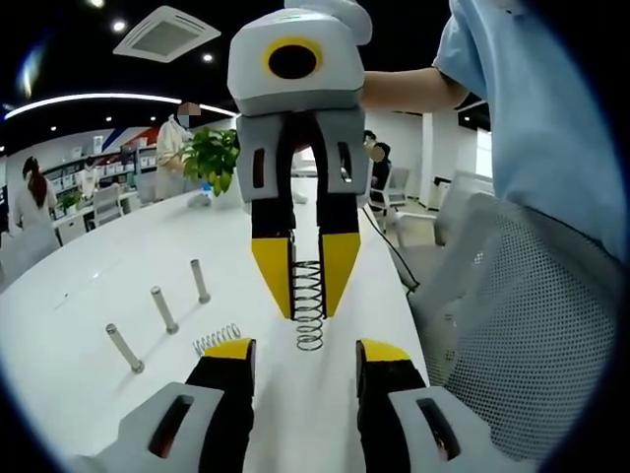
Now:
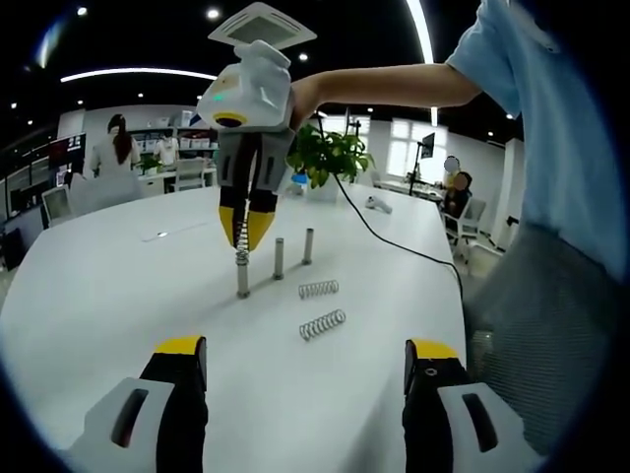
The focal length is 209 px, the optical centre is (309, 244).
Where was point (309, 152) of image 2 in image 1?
[206, 156]
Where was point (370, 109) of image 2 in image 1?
hidden
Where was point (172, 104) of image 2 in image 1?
[84, 132]
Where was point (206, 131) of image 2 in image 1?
[118, 154]
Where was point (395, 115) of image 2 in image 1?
hidden
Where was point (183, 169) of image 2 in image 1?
[100, 201]
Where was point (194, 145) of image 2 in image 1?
[108, 171]
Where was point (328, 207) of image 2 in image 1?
[236, 213]
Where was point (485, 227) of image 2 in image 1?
[412, 191]
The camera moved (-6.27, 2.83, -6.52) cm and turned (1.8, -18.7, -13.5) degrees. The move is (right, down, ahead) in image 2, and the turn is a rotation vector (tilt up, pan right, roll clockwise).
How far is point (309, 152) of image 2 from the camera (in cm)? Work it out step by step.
Match in image 1: (206, 156)
Lens distortion: too large to triangulate
Depth by eye ≈ 75.7 cm
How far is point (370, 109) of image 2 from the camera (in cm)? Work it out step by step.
Match in image 1: hidden, so can't triangulate
Depth by eye ≈ 476.9 cm
